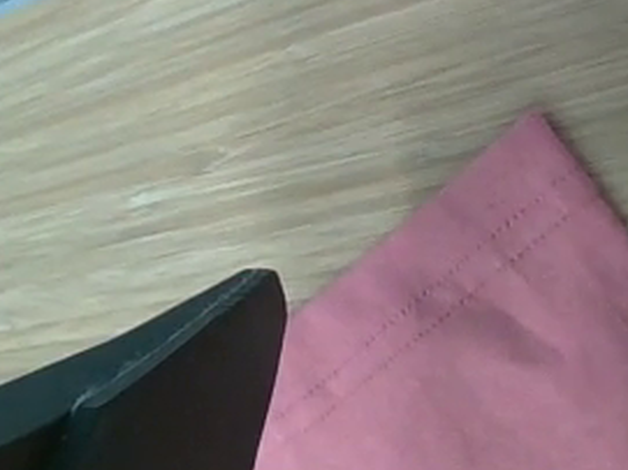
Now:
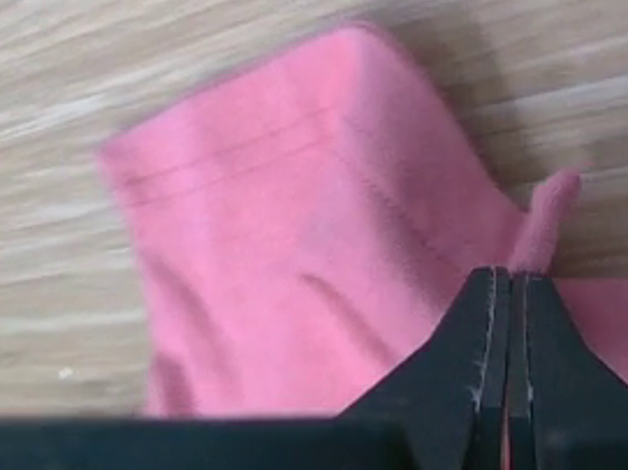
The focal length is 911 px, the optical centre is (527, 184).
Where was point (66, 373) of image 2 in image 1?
out of view
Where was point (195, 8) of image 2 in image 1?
hidden
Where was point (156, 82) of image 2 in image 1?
hidden
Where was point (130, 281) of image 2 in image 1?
out of view
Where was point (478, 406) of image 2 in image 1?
on the gripper
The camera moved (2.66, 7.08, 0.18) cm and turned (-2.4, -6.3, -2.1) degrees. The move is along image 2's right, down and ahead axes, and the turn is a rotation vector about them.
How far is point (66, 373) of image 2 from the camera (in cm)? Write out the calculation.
Same point in image 1: out of view, so can't triangulate
Depth by eye ≈ 28.9 cm
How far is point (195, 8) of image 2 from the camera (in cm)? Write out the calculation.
Same point in image 1: hidden, so can't triangulate
Depth by eye ≈ 23.1 cm
